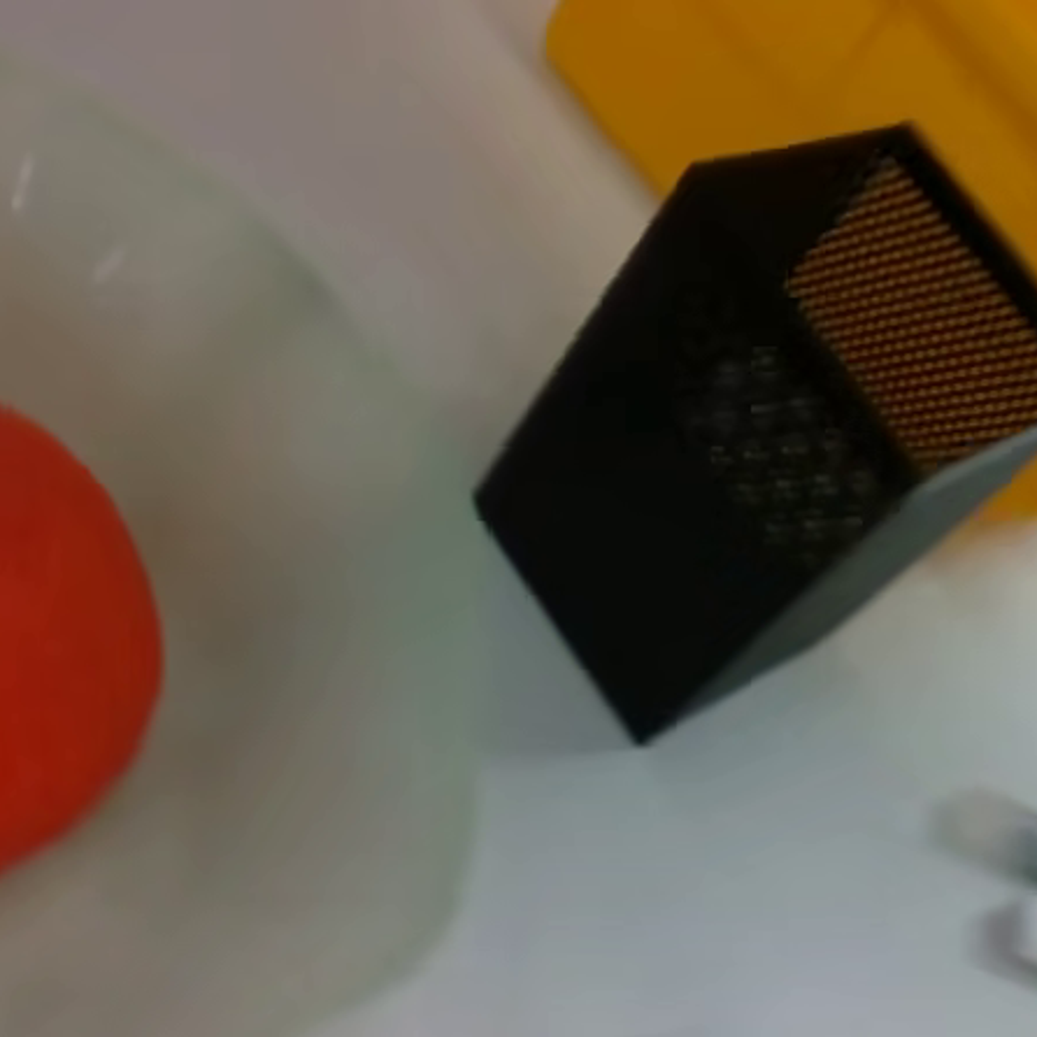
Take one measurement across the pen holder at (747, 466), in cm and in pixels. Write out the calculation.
Physical span ≈ 12.9 cm
Edge pixels: (530, 592), (984, 214)
Span in the image = √((984 - 530)² + (592 - 214)²) = 591 px
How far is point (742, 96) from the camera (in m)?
0.392
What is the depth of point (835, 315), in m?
0.325
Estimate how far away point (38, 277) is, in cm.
27.1
